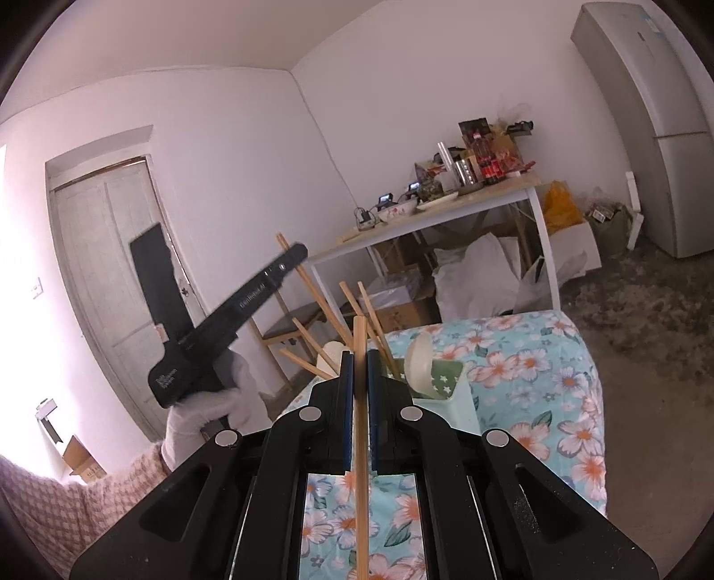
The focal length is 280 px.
- What's nearer the camera in this picture, the surface at (x=328, y=296) or the surface at (x=533, y=324)?
= surface at (x=533, y=324)
- Depth reading at the surface at (x=349, y=70) in m? Leave out the unit.
= 1.90
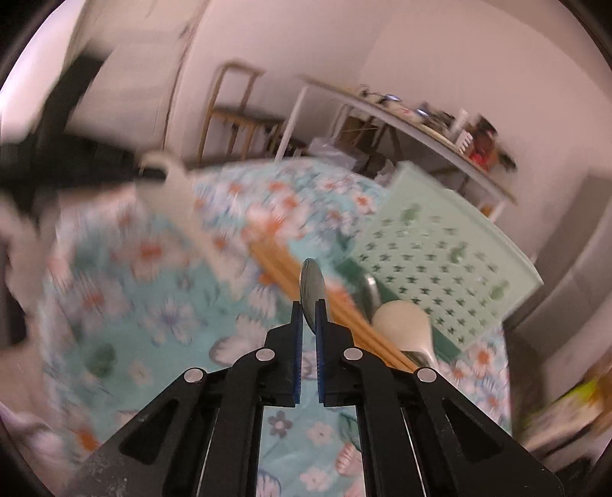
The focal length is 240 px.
- What's nearer the camera in this picture, the surface at (x=244, y=319) or the surface at (x=395, y=59)?
= surface at (x=244, y=319)
- Depth reading at the surface at (x=210, y=299) in m? Leave out the unit.
= 0.17
